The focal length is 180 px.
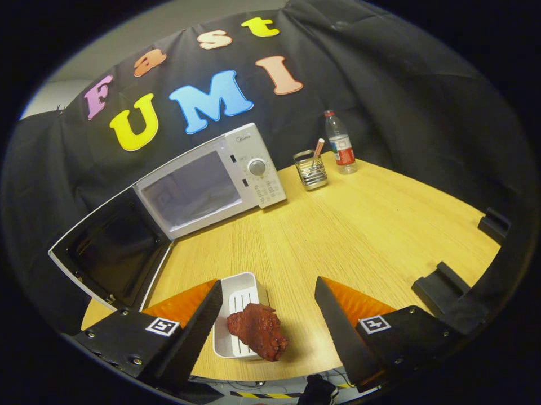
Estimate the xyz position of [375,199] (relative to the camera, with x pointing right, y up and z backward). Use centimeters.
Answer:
(21.3, 0.9, -33.5)

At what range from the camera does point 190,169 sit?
446 millimetres

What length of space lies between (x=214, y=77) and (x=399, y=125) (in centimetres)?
88.4

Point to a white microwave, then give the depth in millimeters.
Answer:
(219, 180), 473 millimeters

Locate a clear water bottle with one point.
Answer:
(341, 143)

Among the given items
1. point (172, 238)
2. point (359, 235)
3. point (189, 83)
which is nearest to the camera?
point (359, 235)

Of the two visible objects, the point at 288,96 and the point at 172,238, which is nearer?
the point at 172,238

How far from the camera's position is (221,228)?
19.59 inches

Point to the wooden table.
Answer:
[366, 224]

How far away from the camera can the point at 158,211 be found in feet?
1.620

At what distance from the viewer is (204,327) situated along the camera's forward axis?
3.25 inches

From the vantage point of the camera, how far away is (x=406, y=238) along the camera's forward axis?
0.697 feet

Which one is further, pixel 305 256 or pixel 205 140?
pixel 205 140

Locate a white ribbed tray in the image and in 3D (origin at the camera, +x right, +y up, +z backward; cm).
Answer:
(237, 298), at (-4.9, -16.3, -23.4)

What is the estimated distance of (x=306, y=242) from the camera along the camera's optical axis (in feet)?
1.013

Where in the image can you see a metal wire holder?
(310, 170)

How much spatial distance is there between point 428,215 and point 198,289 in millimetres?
338

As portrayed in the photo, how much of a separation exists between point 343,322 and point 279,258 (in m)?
0.229

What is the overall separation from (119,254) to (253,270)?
302 millimetres

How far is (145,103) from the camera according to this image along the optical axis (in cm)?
66.1

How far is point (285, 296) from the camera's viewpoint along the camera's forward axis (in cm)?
21.6

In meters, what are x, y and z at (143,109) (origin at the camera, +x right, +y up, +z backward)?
(-0.661, 0.571, -0.671)
